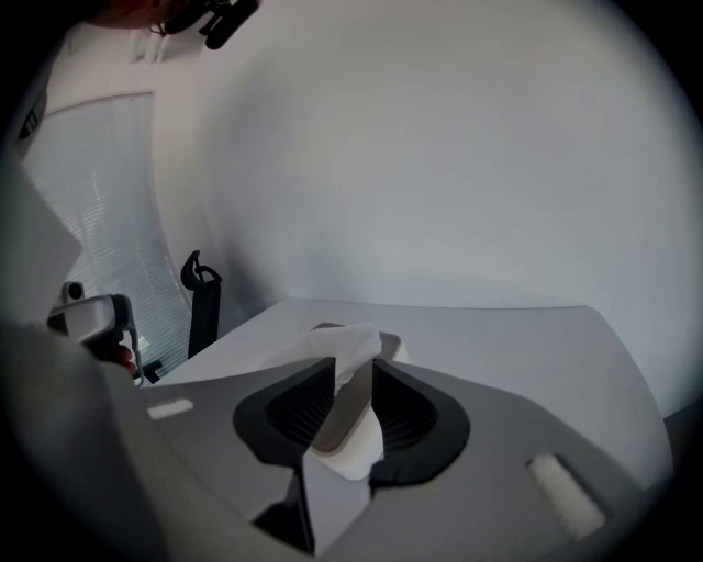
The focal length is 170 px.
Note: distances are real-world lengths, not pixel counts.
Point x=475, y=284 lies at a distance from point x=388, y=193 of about 12.3 in.
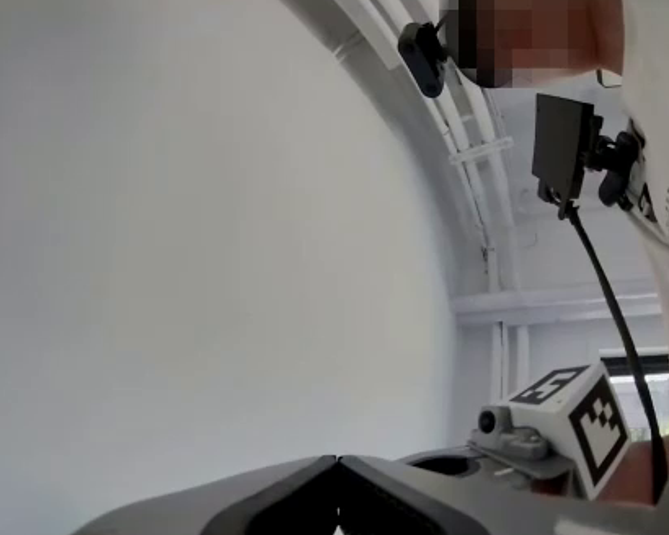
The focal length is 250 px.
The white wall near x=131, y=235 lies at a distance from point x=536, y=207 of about 115.8 in.
